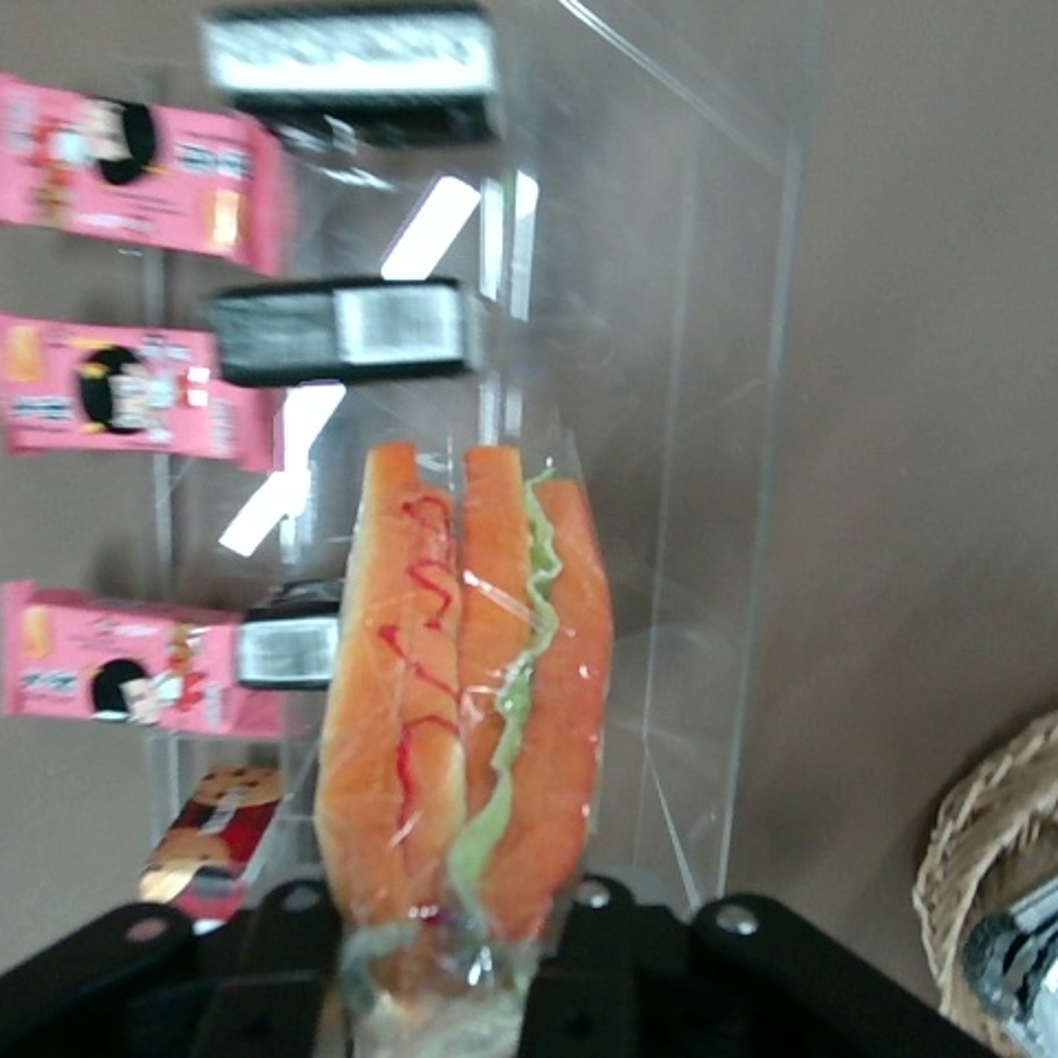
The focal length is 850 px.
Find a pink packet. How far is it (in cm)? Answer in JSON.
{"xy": [173, 177], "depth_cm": 30.6}
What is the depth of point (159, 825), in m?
0.43
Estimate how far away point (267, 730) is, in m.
0.36
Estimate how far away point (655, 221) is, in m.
0.37
